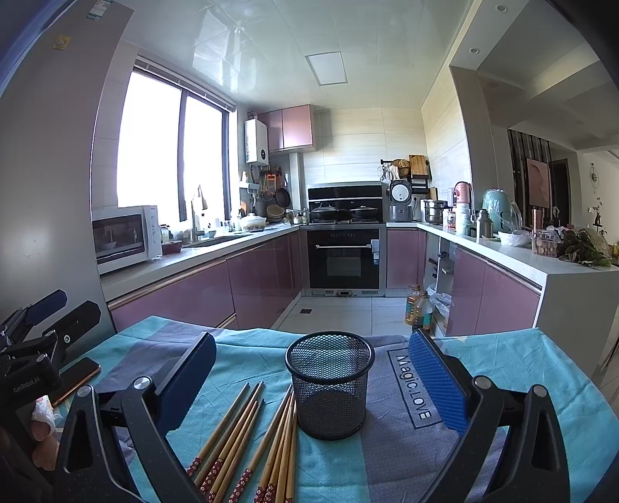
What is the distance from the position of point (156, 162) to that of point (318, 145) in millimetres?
2103

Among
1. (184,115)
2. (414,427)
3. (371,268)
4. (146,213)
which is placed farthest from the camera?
(371,268)

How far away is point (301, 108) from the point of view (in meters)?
2.545

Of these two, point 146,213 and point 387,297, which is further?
point 387,297

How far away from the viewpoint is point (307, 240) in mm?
2627

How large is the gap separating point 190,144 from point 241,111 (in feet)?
3.238

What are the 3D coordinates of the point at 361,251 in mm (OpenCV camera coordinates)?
(542, -188, 2523)

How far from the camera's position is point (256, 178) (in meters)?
2.792

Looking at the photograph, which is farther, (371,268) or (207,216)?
(371,268)

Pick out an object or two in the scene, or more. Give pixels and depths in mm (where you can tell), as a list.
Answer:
- chopsticks (262, 445): 202 mm
- mesh cup (329, 387)
- phone (77, 378)

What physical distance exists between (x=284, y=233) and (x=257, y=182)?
1.065 meters

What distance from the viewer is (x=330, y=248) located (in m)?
2.594

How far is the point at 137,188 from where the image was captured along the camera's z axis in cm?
128.9

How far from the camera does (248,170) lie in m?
2.627

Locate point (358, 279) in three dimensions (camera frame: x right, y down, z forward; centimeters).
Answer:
(52.2, 11.9, 261.6)

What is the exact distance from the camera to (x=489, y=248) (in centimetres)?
78.7

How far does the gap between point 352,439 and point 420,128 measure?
3.347 metres

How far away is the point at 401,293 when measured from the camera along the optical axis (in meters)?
2.525
